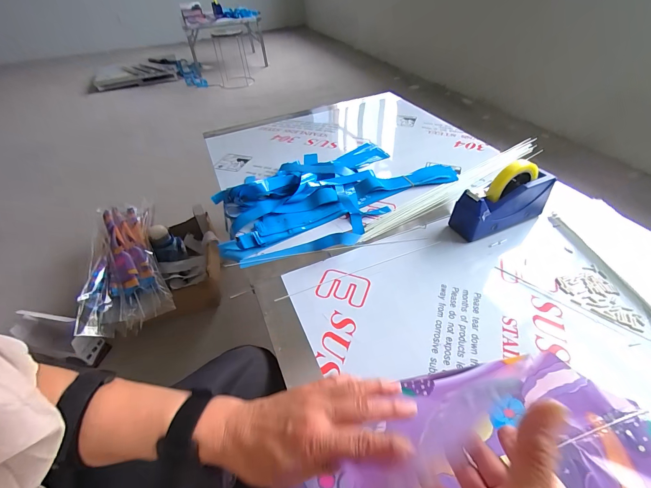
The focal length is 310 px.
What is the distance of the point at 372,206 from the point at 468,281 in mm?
287

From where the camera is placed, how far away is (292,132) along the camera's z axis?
1124 mm

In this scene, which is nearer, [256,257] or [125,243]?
[256,257]

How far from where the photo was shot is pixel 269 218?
735 millimetres

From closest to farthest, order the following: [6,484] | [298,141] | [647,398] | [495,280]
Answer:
1. [6,484]
2. [647,398]
3. [495,280]
4. [298,141]

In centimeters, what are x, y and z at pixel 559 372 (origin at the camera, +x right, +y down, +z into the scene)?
(32.8, 18.0, 43.2)

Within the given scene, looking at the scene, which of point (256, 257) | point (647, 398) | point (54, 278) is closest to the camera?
point (647, 398)

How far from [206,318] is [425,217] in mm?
857

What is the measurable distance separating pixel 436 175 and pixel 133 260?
1.001 meters

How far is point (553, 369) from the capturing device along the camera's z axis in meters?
0.434

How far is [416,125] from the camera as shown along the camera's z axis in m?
1.092

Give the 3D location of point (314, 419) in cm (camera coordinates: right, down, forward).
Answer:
(-0.9, 14.1, 24.6)

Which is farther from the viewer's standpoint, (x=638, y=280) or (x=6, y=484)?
(x=638, y=280)

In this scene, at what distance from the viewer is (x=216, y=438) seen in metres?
0.255

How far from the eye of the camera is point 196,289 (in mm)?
1059

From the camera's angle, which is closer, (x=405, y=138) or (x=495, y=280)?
(x=495, y=280)

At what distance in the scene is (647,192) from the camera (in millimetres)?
1503

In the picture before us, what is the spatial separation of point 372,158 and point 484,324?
57.7cm

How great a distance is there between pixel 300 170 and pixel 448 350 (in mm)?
574

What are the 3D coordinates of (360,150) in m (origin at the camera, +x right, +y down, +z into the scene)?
(0.105, -0.283, 0.927)

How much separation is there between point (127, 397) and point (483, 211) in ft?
2.012

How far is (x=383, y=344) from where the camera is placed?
491 millimetres

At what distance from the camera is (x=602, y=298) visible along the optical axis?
525 millimetres
